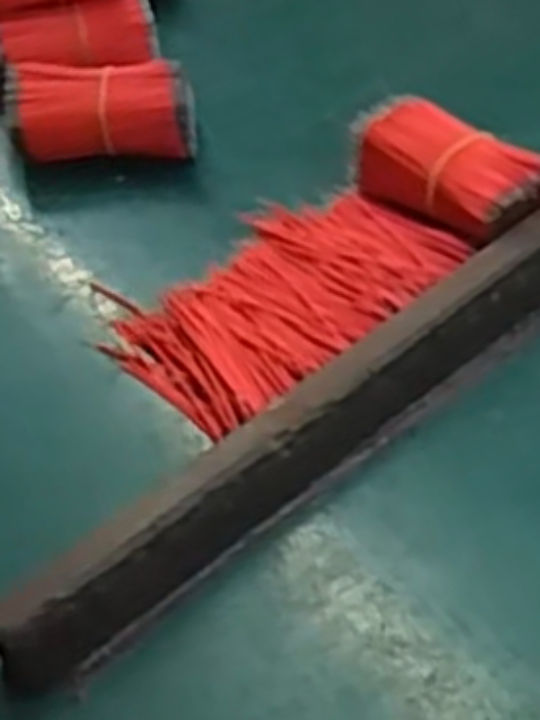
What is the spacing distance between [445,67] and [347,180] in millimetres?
100

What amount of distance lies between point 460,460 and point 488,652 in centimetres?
6.2

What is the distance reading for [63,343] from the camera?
0.417 metres

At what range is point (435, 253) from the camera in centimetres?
41.8

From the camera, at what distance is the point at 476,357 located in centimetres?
38.8

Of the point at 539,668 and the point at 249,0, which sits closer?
the point at 539,668

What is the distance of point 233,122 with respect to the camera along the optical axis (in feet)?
1.627

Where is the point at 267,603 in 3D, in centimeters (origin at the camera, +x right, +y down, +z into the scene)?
(-0.1, 6.5, 33.9)

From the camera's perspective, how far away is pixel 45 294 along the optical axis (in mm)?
437

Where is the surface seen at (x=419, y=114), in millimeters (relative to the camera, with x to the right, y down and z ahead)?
(53, -86, 427)

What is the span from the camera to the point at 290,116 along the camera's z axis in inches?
19.27

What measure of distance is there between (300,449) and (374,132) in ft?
0.441

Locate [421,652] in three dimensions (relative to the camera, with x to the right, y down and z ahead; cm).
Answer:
(3.9, 7.4, 32.2)

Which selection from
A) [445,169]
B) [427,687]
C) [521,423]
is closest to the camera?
[427,687]

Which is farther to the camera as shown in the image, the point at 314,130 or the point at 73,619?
the point at 314,130

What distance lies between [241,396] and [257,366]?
0.011 metres

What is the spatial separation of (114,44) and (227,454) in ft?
0.765

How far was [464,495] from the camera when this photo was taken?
355mm

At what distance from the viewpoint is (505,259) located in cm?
38.9

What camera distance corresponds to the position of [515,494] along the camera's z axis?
35.2 centimetres

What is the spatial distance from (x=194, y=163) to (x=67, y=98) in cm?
5.4

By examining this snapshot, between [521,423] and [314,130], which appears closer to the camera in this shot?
[521,423]

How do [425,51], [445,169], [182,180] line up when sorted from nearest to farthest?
[445,169], [182,180], [425,51]
